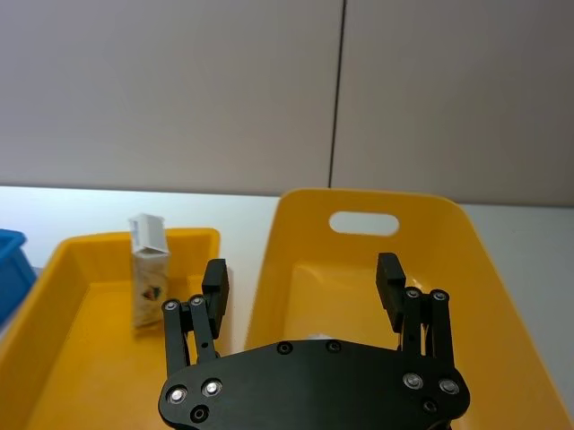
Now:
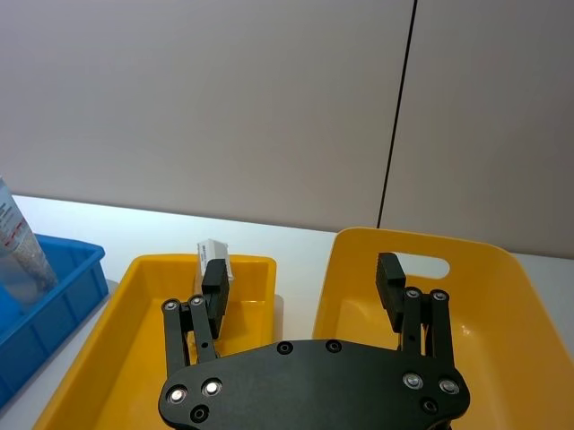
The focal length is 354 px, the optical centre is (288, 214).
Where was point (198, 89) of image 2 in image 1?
[119, 46]
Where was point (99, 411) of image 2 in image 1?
[30, 411]
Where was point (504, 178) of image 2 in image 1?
[451, 129]
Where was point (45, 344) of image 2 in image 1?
out of view
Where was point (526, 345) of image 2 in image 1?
[473, 294]
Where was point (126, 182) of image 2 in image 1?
[53, 158]
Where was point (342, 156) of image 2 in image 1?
[286, 115]
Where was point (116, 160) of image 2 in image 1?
[36, 134]
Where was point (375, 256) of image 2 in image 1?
[323, 218]
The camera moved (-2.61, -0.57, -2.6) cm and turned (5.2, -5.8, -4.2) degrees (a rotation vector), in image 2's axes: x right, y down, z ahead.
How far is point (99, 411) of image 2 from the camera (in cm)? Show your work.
Match in image 1: (30, 411)
Lens distortion: small
With the camera's turn undone = (30, 411) rotated by (-5.2, 5.8, 4.2) degrees = (56, 421)
Shift in x = 56 - 99 = -43 px
Pixels from centre = 56 - 288 = -232 px
Depth = (focal length · move right - pixels from centre · move ahead) / shift = (354 · (-2.61) - (-232) · (-2.6)) / (-43) = (-923.94 - 603.2) / (-43) = -1527.14 / (-43) = 35.5 cm
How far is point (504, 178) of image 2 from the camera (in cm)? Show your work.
Match in image 1: (451, 129)
Lens distortion: small
With the camera's turn undone = (451, 129) rotated by (-5.2, 5.8, 4.2) degrees = (498, 173)
Shift in x = 498 - 504 = -6 px, too small to triangulate
Depth ≈ 52.4 cm
